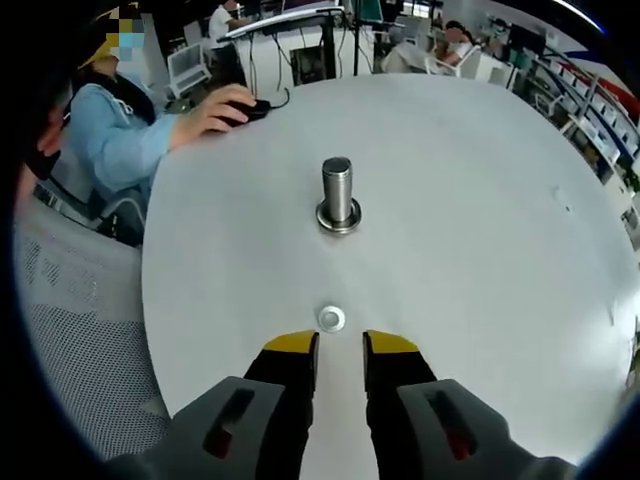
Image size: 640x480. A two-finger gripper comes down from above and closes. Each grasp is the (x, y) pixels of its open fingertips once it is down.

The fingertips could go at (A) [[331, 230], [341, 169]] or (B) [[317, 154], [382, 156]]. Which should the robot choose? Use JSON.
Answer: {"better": "A", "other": "misses"}

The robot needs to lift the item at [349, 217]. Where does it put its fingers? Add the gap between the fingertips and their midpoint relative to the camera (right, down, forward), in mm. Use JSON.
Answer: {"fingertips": [[298, 196], [378, 199]], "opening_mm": 59, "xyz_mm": [3, -30, 151]}

